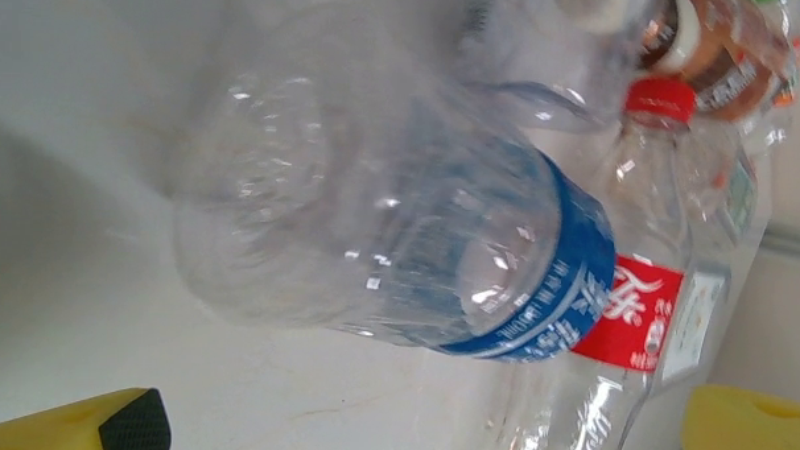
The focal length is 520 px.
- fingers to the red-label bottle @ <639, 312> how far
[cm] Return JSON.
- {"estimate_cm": 15.0}
